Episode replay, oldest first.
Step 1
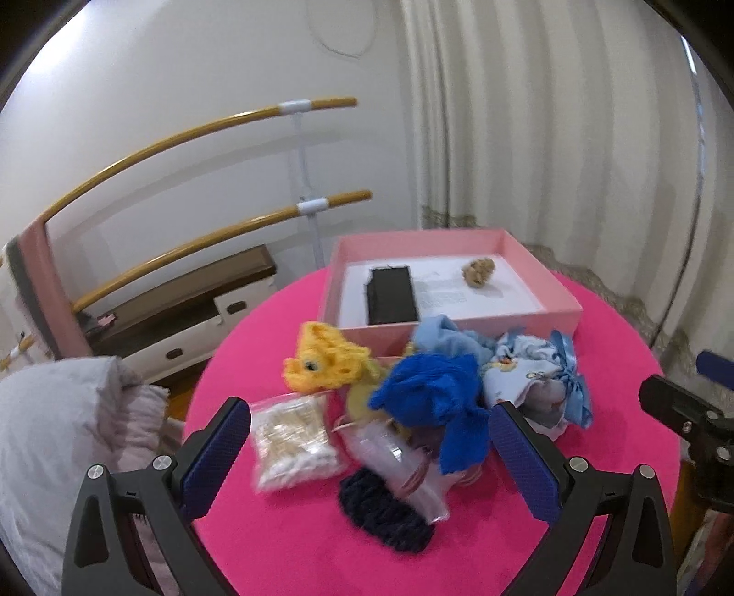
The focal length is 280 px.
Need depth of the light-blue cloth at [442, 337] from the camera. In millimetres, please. Roughly 252 millimeters from the viewpoint.
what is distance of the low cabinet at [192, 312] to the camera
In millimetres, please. Depth: 1207 millimeters.
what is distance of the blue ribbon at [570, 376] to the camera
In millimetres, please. The camera is 188 millimeters from the blue ribbon at [570, 376].
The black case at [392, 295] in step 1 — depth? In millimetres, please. Depth: 367 millimeters.
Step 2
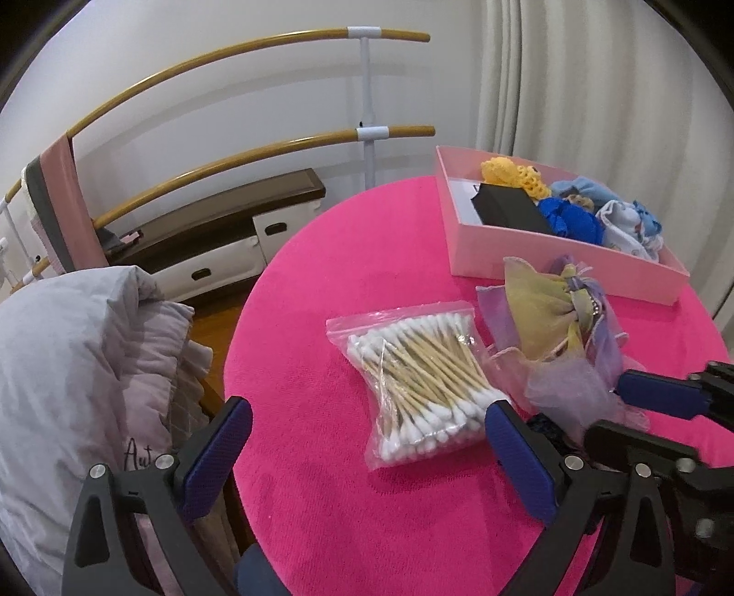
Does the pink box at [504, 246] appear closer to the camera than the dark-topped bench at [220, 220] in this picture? yep
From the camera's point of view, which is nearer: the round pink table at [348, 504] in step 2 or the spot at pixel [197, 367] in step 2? the round pink table at [348, 504] in step 2
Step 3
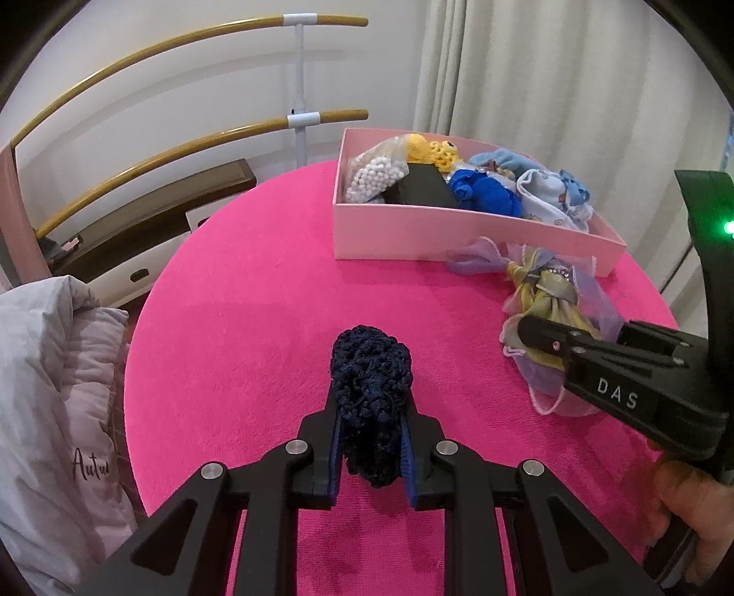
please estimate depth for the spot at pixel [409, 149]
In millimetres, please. Somewhere near 317 millimeters.
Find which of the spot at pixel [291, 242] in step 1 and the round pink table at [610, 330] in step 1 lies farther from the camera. The spot at pixel [291, 242] in step 1 sits farther back.
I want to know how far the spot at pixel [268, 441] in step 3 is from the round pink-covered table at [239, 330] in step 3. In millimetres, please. About 88 millimeters.
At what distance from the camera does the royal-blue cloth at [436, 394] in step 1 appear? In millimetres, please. Its depth is about 185 millimeters.
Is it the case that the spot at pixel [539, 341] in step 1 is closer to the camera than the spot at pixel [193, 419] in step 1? yep
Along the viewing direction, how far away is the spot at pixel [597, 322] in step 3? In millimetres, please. 138 millimeters.
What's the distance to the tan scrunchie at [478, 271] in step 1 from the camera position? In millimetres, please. The camera is 406 millimeters from the tan scrunchie at [478, 271] in step 1.
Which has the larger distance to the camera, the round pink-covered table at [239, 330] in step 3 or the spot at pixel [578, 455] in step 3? That's the round pink-covered table at [239, 330] in step 3.
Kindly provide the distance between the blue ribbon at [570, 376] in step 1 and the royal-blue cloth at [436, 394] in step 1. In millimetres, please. Looks like 118 millimeters.
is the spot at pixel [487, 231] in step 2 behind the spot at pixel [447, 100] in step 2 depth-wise nope
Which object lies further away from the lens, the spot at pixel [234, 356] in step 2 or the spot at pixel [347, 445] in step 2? The spot at pixel [234, 356] in step 2 is more distant.
